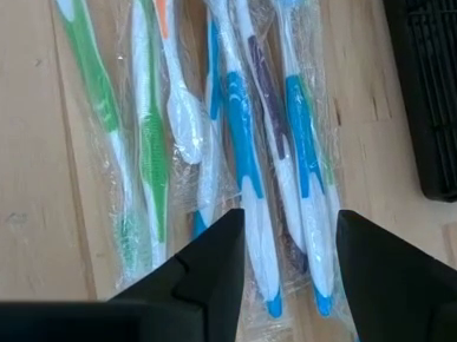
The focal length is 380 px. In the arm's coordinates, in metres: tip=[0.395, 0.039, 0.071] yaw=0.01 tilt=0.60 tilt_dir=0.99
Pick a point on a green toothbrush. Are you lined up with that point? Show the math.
Green toothbrush: pixel (154, 162)
Going straight down, the gripper lands at: (217, 217)
Gap right in the picture ≈ -0.032 m
Gap up in the picture ≈ 0.023 m
Picture right, in the arm's axes = (cos(yaw), sin(yaw)) = (cos(0.01), sin(0.01)) = (1.000, 0.010)
Picture up, in the arm's axes = (-sin(yaw), cos(yaw)) = (-0.010, 1.000)
Move = gap right × picture right + gap up × picture up = -0.032 × (1.000, 0.010) + 0.023 × (-0.010, 1.000) = (-0.032, 0.023) m
Goal = tip + move = (0.395, 0.039) + (-0.032, 0.023) = (0.363, 0.062) m
Length of the move = √((-0.032)² + 0.023²) = 0.039 m
Lined up (within 0.02 m)? 0.039 ≥ 0.02, so no
